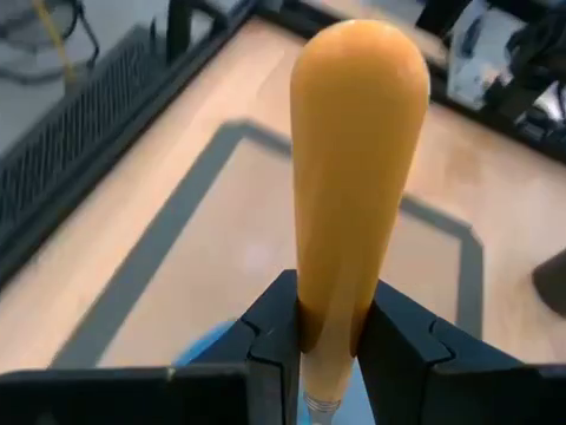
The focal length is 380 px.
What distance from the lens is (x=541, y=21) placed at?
0.433 metres

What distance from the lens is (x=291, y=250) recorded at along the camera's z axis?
32.7 cm

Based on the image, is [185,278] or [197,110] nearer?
[185,278]

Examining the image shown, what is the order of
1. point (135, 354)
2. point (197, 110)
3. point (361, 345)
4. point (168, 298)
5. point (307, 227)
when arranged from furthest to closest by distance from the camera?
point (197, 110) → point (168, 298) → point (135, 354) → point (361, 345) → point (307, 227)

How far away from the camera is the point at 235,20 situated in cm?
46.1

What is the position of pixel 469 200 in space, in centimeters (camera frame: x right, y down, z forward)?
(20.9, -1.4, 42.4)

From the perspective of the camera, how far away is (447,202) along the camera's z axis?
0.412 meters

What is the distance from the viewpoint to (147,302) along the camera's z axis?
0.891ft

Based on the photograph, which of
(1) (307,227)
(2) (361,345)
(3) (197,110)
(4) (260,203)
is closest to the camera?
(1) (307,227)

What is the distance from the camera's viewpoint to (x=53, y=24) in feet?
4.377

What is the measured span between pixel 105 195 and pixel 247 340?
28.0 centimetres

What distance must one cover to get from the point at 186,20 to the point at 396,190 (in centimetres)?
46.7

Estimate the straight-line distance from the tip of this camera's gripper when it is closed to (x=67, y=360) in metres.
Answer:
0.209

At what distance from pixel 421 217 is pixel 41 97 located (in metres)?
1.515

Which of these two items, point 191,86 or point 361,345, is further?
point 191,86

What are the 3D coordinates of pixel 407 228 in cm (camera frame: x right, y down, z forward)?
(12.3, 1.6, 37.5)

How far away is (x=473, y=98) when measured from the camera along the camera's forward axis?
1.652 ft

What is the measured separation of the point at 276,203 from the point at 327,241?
0.283 m

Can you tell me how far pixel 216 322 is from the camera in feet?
0.906

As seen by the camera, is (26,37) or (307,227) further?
(26,37)

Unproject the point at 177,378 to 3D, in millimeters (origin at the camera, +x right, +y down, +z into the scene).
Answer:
(-10, 15, 35)

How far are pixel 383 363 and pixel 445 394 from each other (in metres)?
0.024

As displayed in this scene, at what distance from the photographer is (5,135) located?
1.290 meters

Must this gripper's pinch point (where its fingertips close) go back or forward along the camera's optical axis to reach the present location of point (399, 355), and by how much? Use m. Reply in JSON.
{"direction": "back", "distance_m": 0.041}

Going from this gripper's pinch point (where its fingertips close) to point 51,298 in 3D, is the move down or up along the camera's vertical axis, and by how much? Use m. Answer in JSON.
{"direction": "down", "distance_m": 0.037}

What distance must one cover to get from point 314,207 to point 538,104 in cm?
61.9

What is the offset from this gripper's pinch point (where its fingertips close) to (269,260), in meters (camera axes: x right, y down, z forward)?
(-0.022, 0.019, 0.207)
